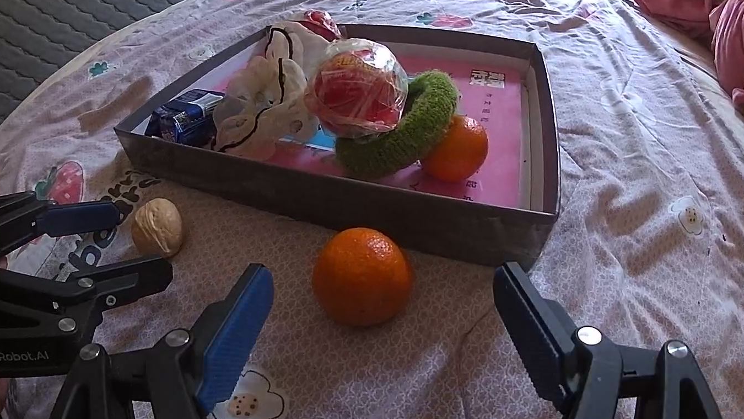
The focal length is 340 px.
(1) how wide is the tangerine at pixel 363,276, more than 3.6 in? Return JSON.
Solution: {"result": false}
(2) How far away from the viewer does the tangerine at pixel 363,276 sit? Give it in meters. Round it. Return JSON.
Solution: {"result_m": 0.12}
